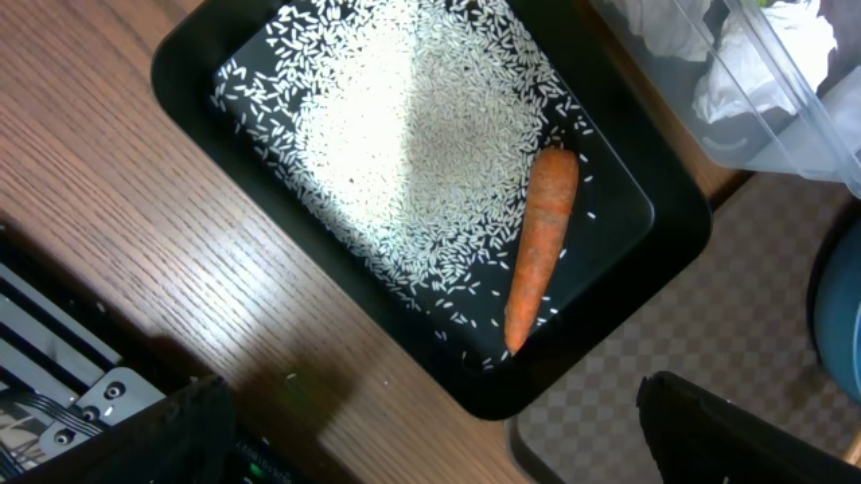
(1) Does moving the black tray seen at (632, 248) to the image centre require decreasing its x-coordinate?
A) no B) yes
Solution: B
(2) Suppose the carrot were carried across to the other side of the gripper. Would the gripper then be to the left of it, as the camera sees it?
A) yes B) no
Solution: B
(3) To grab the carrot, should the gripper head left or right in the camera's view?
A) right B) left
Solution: A
